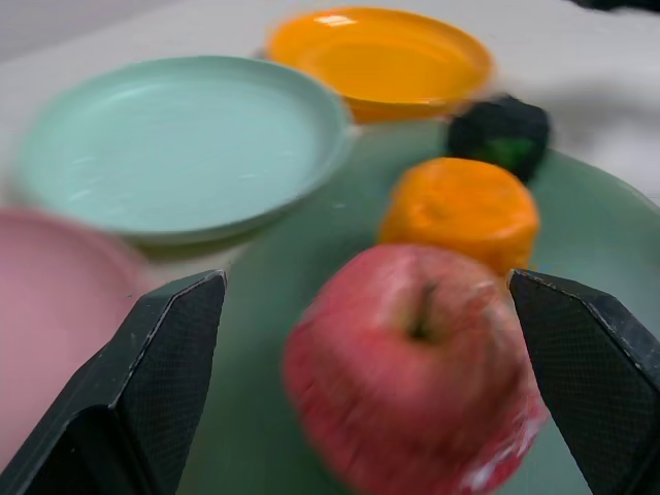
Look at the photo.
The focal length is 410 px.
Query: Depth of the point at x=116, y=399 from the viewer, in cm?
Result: 5.6 centimeters.
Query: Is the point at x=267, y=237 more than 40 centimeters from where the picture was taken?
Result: No.
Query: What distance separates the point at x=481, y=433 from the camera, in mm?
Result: 93 millimeters.
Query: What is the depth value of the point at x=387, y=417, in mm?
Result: 93 millimeters.
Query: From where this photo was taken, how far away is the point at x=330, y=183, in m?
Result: 0.244 meters.
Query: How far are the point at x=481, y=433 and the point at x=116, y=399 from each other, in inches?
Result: 3.0 inches.
